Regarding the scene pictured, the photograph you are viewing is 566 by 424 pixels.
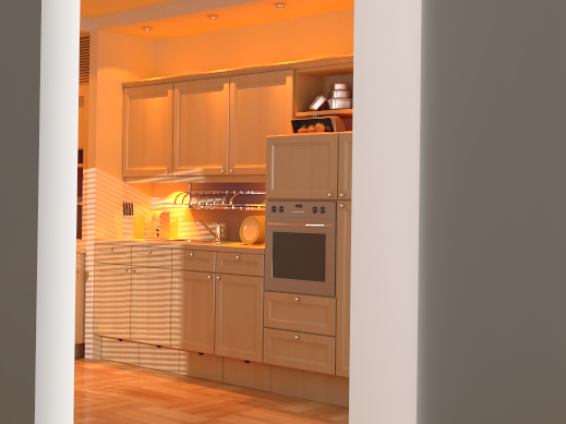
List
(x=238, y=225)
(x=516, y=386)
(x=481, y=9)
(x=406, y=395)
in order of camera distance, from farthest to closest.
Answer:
1. (x=238, y=225)
2. (x=516, y=386)
3. (x=481, y=9)
4. (x=406, y=395)

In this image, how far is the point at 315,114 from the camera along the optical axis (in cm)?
635

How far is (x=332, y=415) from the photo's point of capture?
228 inches

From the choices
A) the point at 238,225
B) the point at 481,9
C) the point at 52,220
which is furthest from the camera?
the point at 238,225

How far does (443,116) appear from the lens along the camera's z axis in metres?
3.01

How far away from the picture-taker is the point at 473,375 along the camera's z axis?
125 inches

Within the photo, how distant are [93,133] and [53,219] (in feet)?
18.6

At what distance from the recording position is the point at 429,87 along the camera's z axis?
9.68ft

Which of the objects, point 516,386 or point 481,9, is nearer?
point 481,9

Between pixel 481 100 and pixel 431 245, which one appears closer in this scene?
pixel 431 245

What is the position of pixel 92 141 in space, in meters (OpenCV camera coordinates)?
(-1.51, -0.56, 7.57)

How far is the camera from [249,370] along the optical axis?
6.57 meters

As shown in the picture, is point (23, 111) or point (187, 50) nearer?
point (23, 111)

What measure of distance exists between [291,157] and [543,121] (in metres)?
2.85

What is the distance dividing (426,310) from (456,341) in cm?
20

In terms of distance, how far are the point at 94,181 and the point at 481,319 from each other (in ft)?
16.0

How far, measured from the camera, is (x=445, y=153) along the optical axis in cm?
303

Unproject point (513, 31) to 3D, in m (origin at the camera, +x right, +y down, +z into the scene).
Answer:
(0.78, -0.62, 3.34)

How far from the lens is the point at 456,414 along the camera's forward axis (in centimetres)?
310

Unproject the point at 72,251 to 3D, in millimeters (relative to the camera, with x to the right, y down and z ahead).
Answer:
(-455, 85, 2070)

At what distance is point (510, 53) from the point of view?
10.9 feet

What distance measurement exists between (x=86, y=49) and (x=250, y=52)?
55.6 inches

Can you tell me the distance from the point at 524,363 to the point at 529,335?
0.34ft
